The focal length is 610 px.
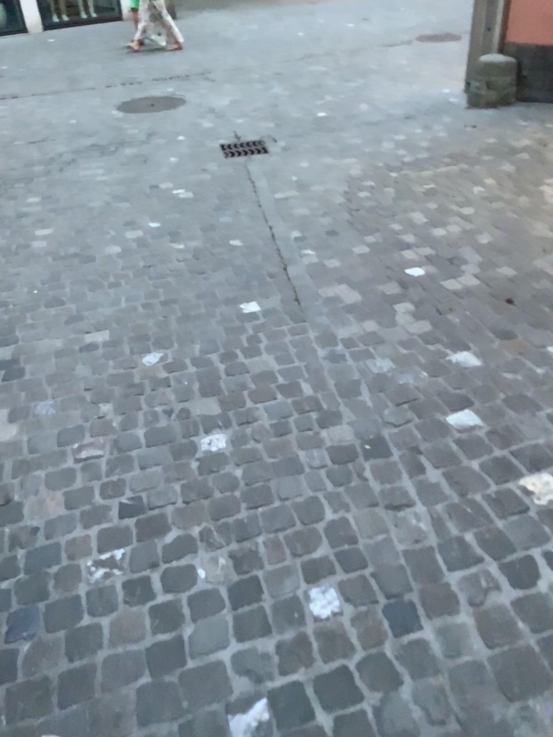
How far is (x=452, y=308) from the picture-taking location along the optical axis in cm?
266

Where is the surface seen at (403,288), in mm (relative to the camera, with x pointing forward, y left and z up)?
(2861, -603, 342)

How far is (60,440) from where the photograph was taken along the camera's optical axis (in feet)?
6.78

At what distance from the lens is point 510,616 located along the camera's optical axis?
4.69 feet

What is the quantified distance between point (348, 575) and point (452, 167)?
3.55 meters

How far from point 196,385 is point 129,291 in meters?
0.96

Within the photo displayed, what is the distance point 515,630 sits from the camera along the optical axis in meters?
1.40

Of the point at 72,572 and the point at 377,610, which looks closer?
the point at 377,610

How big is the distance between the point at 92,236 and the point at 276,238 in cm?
115

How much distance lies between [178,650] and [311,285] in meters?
1.92

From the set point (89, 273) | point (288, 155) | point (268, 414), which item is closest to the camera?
point (268, 414)

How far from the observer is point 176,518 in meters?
1.75

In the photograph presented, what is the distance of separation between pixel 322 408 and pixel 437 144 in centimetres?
354

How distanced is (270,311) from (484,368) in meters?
0.98

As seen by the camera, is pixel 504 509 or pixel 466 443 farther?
pixel 466 443

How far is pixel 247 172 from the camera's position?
461 centimetres

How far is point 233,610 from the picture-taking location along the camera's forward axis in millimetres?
1487

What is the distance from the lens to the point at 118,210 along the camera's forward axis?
161 inches

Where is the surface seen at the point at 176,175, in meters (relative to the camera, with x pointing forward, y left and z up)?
(4.67, 0.77, 1.42)

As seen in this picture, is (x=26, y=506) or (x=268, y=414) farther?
(x=268, y=414)

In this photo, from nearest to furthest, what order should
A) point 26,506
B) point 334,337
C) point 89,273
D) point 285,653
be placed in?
1. point 285,653
2. point 26,506
3. point 334,337
4. point 89,273

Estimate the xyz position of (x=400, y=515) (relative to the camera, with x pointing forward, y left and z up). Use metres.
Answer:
(1.71, -0.35, -0.44)

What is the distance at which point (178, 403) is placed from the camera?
2.21 m
